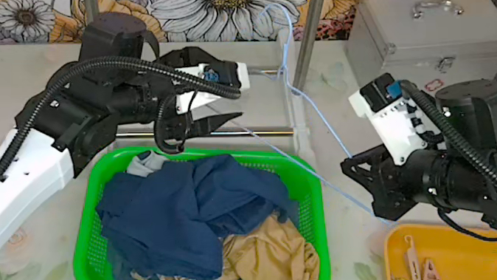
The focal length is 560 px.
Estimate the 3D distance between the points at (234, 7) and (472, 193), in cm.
75.1
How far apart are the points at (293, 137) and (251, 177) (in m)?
0.234
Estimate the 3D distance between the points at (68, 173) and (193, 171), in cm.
35.0
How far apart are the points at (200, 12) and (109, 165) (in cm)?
43.7
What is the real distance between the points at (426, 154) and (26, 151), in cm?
40.6
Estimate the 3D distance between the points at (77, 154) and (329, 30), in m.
0.852
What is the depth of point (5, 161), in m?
0.509
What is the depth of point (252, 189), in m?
0.839
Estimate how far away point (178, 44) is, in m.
1.278
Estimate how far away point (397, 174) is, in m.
0.597
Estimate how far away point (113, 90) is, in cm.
58.4
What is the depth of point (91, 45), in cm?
56.9
